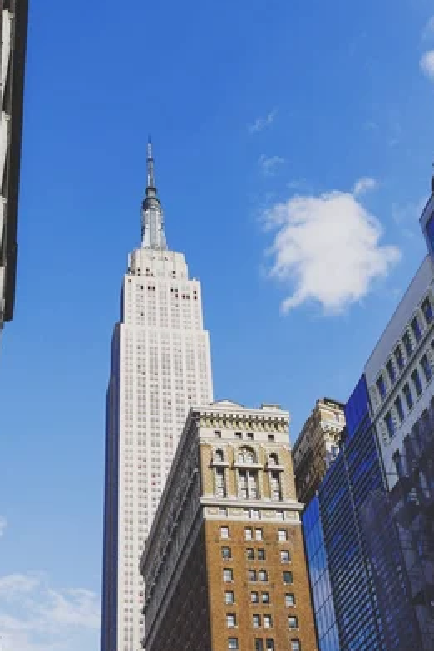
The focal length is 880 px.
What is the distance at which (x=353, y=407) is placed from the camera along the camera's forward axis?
7283 cm

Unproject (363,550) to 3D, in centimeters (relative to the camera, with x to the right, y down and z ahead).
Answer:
(1146, 1769, 6972)

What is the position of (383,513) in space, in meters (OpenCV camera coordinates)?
(10.59, 12.05, 56.75)

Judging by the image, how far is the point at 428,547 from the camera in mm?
52701

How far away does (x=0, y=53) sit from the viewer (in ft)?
118

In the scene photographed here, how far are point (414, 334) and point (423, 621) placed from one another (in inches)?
759

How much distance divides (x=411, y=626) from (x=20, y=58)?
38.7m

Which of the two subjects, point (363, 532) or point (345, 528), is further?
point (345, 528)

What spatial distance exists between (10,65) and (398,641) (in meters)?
39.7

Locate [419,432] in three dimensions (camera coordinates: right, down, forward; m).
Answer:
(13.09, 6.94, 57.72)

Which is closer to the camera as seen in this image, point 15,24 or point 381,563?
point 15,24

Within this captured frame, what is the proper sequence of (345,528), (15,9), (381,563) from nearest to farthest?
(15,9), (381,563), (345,528)

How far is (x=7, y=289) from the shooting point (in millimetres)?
59330

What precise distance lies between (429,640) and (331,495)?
29.0 metres

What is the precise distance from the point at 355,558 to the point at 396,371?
58.0ft

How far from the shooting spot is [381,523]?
5702 centimetres

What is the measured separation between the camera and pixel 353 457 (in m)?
72.8

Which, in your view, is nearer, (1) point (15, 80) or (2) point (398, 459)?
(1) point (15, 80)

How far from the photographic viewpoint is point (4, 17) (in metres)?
39.2

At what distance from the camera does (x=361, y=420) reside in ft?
232

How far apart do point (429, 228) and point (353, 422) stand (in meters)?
20.8

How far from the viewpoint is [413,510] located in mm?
54670

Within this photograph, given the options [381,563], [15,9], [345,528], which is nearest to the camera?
[15,9]
